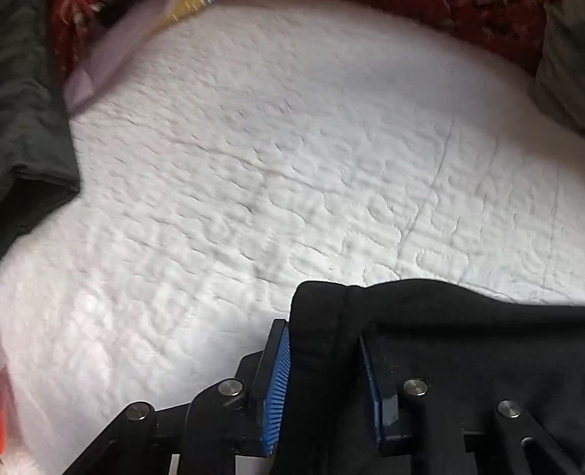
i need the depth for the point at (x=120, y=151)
Depth: 24.2 cm.

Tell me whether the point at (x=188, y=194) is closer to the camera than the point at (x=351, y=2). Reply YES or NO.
YES.

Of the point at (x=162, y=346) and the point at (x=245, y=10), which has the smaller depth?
Should be the point at (x=162, y=346).

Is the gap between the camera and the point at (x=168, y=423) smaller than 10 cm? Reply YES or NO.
YES.

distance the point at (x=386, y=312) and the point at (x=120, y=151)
My estimate is 24.9 cm.

